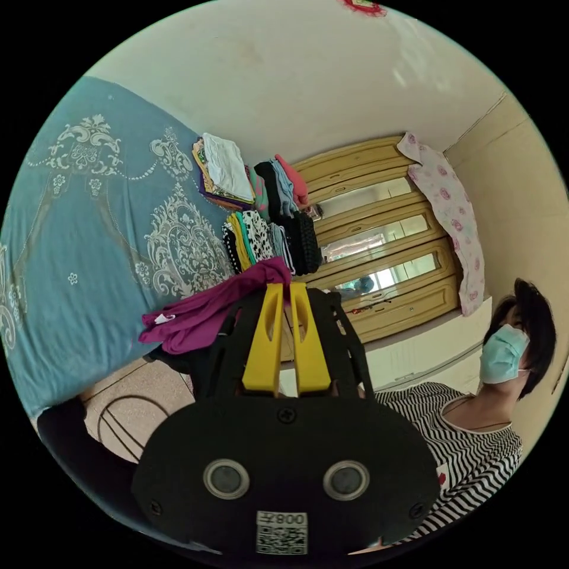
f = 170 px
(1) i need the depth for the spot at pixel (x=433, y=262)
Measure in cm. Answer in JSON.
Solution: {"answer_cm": 162.4}
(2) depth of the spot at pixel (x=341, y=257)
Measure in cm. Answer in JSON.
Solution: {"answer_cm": 189.7}
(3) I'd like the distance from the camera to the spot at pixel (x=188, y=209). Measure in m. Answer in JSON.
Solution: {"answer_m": 0.683}
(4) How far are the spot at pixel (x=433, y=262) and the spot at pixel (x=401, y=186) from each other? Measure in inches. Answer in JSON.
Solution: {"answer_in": 41.0}
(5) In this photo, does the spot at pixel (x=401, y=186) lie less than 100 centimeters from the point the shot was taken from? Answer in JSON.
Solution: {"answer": false}
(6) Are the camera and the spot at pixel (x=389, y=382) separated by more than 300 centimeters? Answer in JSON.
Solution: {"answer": false}
